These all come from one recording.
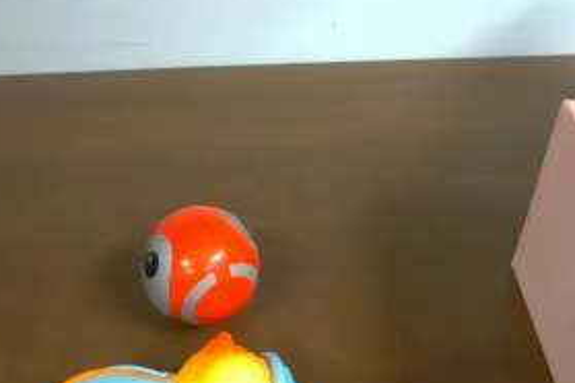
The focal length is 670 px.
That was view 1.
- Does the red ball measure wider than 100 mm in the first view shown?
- No
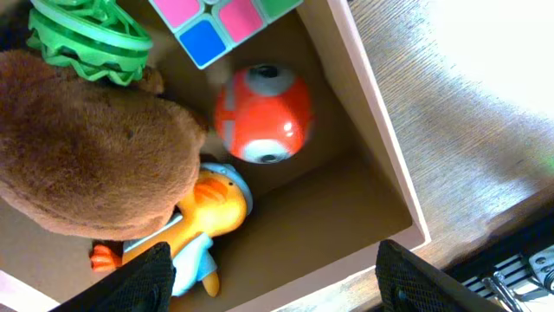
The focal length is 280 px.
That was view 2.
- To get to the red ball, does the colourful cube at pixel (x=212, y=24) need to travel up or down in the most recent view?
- Down
